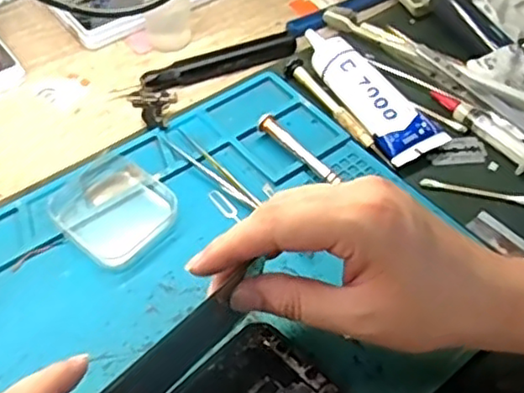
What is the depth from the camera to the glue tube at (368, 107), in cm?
47.4
